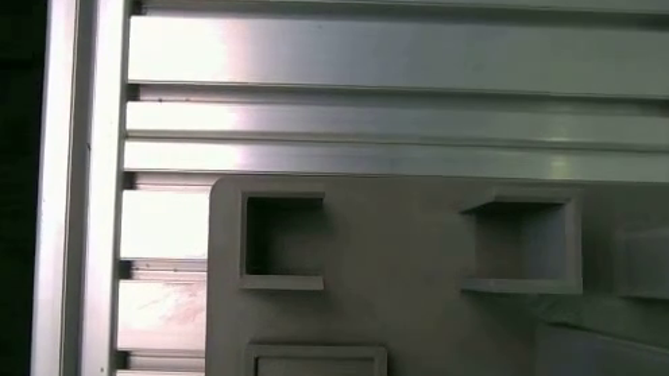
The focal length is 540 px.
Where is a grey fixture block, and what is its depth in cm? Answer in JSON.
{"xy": [526, 227], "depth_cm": 22.4}
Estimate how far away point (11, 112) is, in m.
1.079
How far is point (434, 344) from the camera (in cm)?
22.9
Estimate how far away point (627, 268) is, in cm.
22.5
